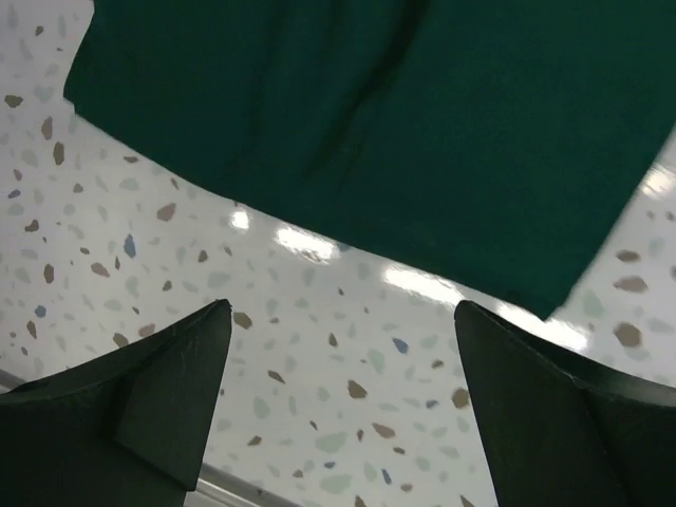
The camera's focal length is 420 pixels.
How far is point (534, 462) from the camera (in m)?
0.088
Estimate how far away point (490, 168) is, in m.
0.279
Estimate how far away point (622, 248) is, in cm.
28.1
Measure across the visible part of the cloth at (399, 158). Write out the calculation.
Physical span ≈ 36.8 cm
Edges: (150, 158), (654, 158)
Span in the image = 654 - 150 = 504 px
